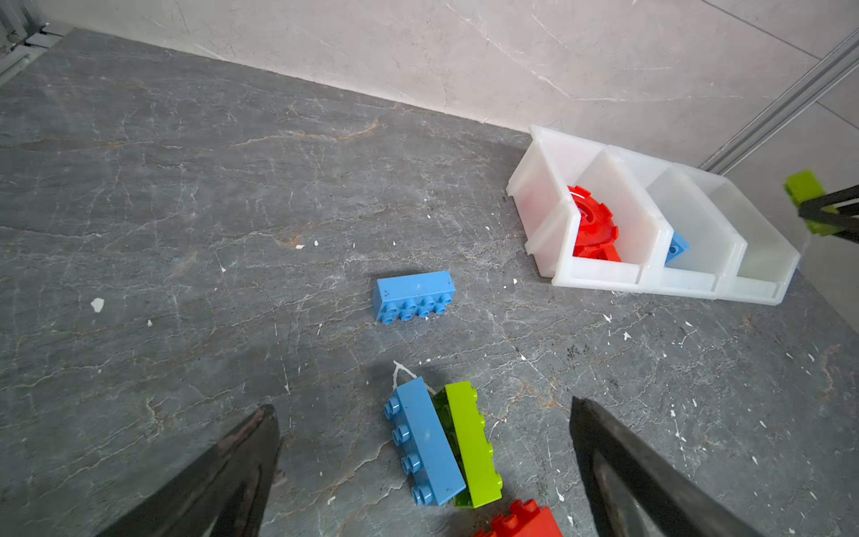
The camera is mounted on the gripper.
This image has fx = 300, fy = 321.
Q: After spinning the image half a turn, is the blue brick near <678, 247> on the right-hand side?
A: no
Q: In the camera's view, which direction should the gripper travel to reach the blue brick near <678, 247>, right or left?
A: right
Q: If depth is the z coordinate along the optical axis, pointing away from the lens, is the depth of the blue lego near <427, 461> lower than that of the blue brick near <678, 247>?
A: yes
